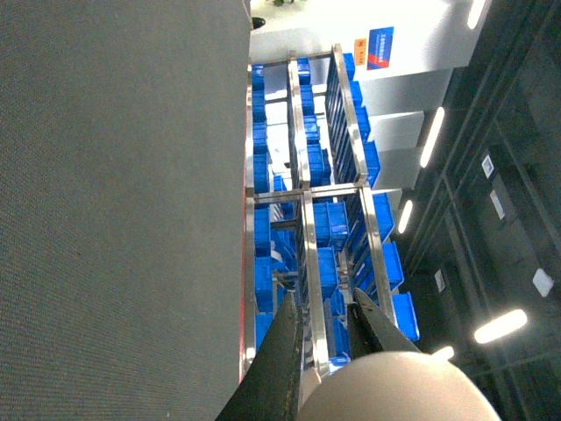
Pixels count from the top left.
Distance of pixel column 344, row 393 from camera < 14 centimetres? Write 1 for yes and 0 for no. 1
Distance of pixel column 108, row 223 relative to the cream handle at column 394, row 389? Round it. 29 centimetres.
Can you tell how much farther the camera is from pixel column 24, row 405 than from the cream handle at column 394, row 389? Round it. 14 centimetres.
Estimate the camera's range to pixel column 198, row 171. Round it. 57 centimetres.
Pixel column 24, row 405 from pixel column 139, row 314, distance? Round it. 14 centimetres.
Give me the depth of pixel column 166, row 332. Round it. 39 centimetres.
Which has the larger depth value, pixel column 139, row 314 or pixel column 220, row 176? Pixel column 220, row 176.
